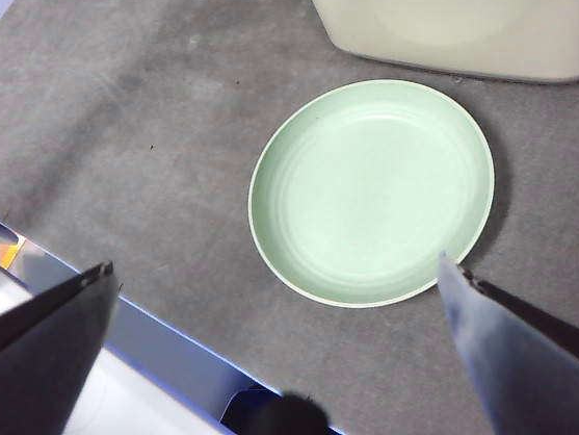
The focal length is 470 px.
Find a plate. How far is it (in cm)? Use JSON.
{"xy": [372, 193], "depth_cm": 38.7}
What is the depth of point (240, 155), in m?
0.466
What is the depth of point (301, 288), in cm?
36.0
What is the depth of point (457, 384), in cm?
31.3
